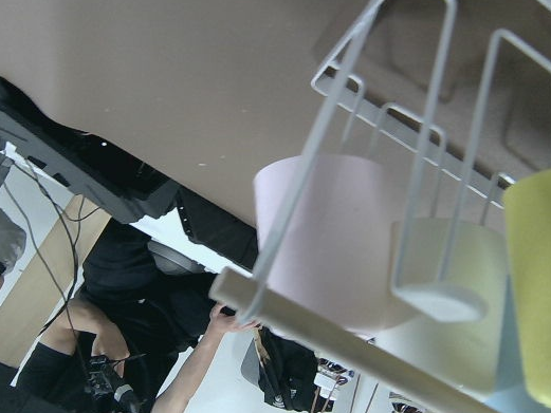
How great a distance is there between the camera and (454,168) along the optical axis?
33.8 cm

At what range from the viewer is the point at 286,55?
31.9cm

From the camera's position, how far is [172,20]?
33.3 cm

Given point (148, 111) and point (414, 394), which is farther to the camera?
point (148, 111)

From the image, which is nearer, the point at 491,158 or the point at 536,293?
the point at 536,293

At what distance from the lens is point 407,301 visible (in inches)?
9.56

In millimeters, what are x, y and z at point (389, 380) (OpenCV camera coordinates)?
(45, 69, 196)

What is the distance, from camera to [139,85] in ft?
1.38

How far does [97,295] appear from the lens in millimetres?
1548

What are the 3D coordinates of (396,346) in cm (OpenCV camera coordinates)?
(6.0, 7.1, 24.7)

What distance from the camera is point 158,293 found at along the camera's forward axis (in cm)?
159.5

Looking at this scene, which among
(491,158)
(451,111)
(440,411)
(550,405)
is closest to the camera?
(550,405)

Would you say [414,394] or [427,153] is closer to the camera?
[414,394]

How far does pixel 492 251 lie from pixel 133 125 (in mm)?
361

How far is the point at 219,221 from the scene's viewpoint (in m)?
0.60

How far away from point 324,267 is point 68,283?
3.143 feet

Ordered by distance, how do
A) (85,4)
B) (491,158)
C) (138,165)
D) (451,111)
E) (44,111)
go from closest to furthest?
(451,111) → (491,158) → (85,4) → (44,111) → (138,165)

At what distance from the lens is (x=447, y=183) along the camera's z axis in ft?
1.20

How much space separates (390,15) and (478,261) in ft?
0.45

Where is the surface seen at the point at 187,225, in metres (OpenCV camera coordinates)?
(-0.105, 0.023, 0.585)

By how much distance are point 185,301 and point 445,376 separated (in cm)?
141.8

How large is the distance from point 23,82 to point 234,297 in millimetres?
435

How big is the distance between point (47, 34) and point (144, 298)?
4.185 feet
